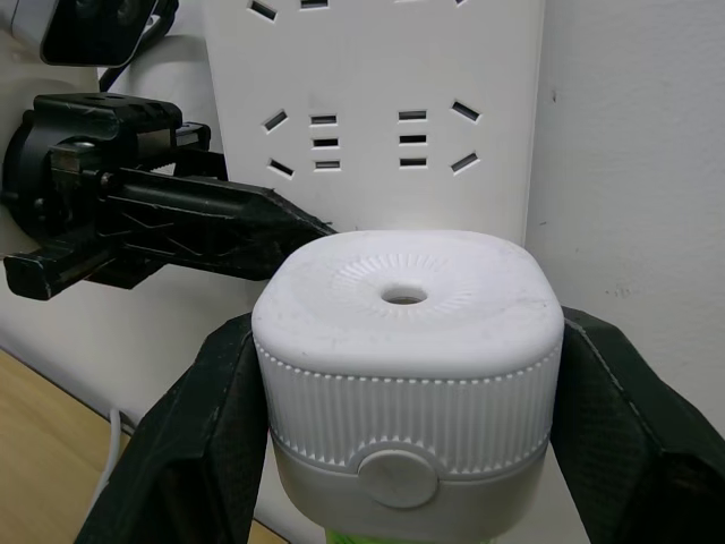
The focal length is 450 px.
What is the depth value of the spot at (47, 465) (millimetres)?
328 millimetres
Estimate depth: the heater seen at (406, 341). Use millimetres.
67 millimetres
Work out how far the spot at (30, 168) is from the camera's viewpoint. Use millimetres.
124 millimetres
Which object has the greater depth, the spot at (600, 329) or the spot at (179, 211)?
the spot at (179, 211)
